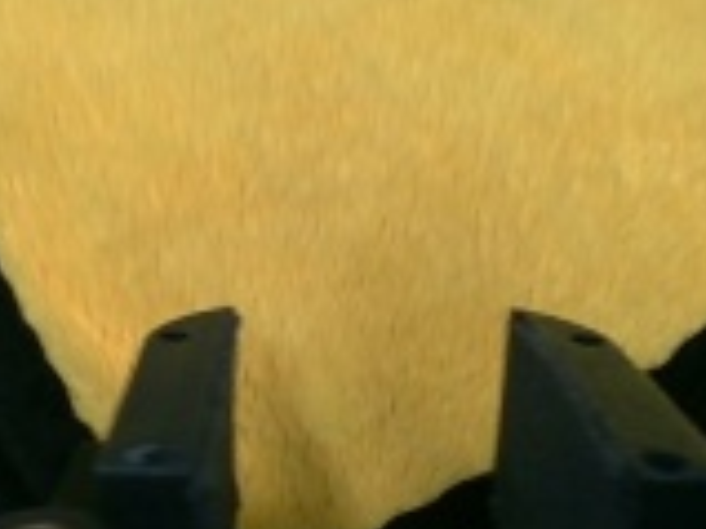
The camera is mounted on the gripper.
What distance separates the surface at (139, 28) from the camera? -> 165 millimetres
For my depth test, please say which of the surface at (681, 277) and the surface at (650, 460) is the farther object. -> the surface at (681, 277)
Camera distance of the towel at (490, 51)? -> 158 millimetres
